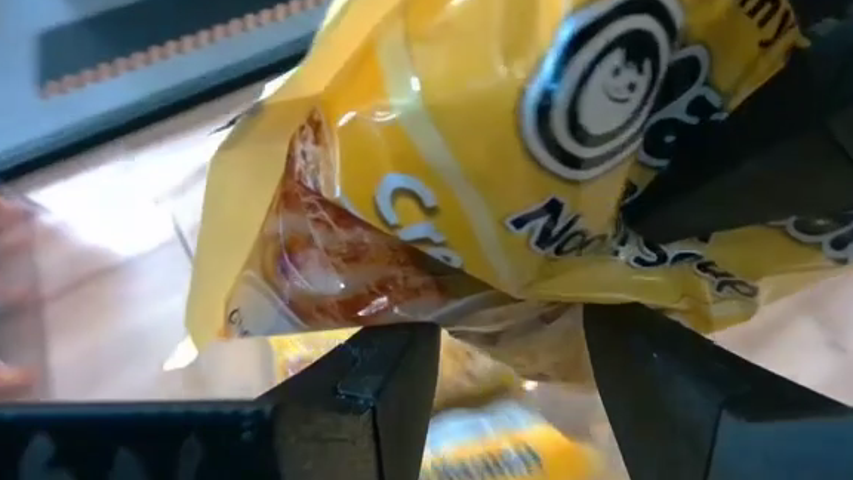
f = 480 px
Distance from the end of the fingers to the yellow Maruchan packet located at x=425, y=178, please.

49 mm

